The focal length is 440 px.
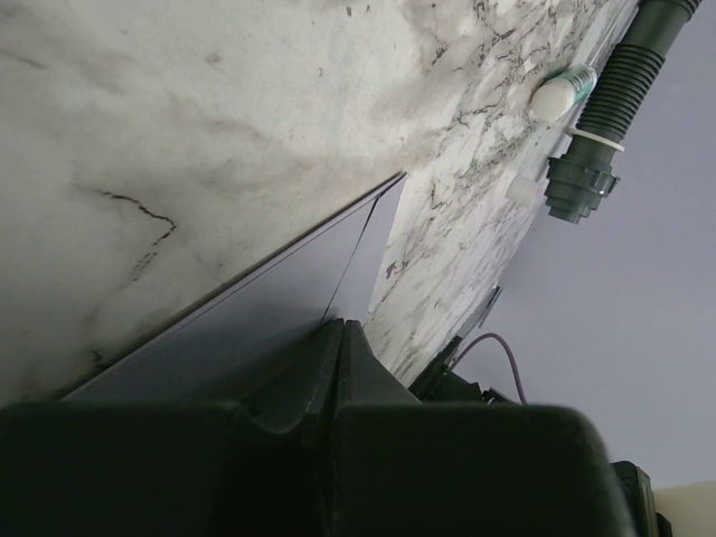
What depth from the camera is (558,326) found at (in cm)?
76.5

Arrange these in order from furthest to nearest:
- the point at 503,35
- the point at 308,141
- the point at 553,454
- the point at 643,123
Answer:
the point at 643,123
the point at 503,35
the point at 308,141
the point at 553,454

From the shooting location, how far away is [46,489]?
0.097 ft

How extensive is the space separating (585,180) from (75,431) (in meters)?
0.46

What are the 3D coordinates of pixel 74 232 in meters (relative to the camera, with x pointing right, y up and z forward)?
(-0.036, 0.005, 0.054)

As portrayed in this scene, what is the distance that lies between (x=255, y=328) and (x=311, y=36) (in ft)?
0.21

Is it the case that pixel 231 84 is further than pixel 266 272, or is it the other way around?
pixel 266 272

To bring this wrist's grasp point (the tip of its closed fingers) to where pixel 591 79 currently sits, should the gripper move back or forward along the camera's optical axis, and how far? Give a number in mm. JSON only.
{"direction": "forward", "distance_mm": 108}

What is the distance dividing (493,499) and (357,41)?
0.08m

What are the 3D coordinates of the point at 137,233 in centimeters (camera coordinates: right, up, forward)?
(-3.2, 0.6, 6.2)

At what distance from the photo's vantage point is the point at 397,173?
13.2 cm

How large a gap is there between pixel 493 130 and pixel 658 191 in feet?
1.91

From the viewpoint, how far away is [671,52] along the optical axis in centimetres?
59.1

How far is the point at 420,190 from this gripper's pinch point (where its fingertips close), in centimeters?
5.7

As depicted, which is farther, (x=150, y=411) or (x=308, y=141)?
(x=308, y=141)

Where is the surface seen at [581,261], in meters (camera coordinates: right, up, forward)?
(0.361, 0.021, 0.718)

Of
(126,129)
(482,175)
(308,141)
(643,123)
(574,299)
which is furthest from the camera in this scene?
(574,299)

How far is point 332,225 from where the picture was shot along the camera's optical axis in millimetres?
110

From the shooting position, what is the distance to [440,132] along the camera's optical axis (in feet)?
0.47

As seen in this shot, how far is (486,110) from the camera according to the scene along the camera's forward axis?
0.17 meters

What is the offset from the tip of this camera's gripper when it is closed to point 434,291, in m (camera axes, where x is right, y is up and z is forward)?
(0.055, 0.007, 0.140)

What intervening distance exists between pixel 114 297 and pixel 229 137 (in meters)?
0.03

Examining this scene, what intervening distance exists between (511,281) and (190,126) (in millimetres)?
782

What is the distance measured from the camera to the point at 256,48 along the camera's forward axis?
0.06 m

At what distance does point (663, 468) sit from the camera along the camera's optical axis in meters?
0.74

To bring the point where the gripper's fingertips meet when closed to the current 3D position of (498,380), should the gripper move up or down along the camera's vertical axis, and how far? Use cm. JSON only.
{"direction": "down", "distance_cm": 18.7}

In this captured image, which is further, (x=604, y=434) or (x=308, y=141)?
(x=604, y=434)
